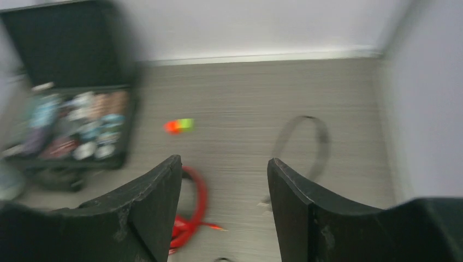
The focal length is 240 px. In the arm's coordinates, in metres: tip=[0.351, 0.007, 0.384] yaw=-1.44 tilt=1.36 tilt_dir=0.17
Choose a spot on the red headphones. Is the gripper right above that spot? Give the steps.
Red headphones: at (185, 227)
Where the gripper would land: (258, 226)
Error right in the picture: about -0.132 m
Error up in the picture: about -0.006 m
Picture right, in the arm's axes = (cos(yaw), sin(yaw)) = (cos(-1.44), sin(-1.44)) = (0.130, -0.991)
Picture up, in the arm's axes = (-sin(yaw), cos(yaw)) = (0.991, 0.130)
Move = error right * picture right + error up * picture up = -0.132 * (0.130, -0.991) + (-0.006) * (0.991, 0.130) = (-0.023, 0.130) m
Target = tip + move = (0.351, 0.007) + (-0.023, 0.130) = (0.328, 0.137) m
Distance to move = sqrt((-0.023)^2 + 0.130^2) = 0.132 m
Lined up (within 0.02 m)? 0.132 >= 0.02, so no
